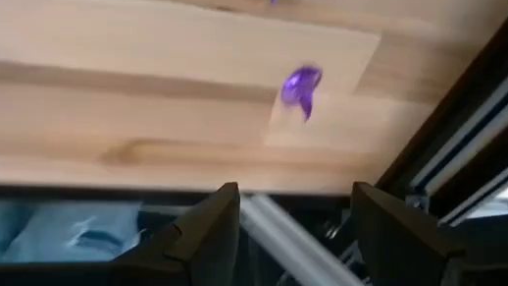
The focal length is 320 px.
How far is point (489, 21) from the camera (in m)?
0.126
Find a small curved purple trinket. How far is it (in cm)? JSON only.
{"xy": [301, 82], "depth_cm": 14.5}
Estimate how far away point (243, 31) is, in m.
0.125
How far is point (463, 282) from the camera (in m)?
0.053
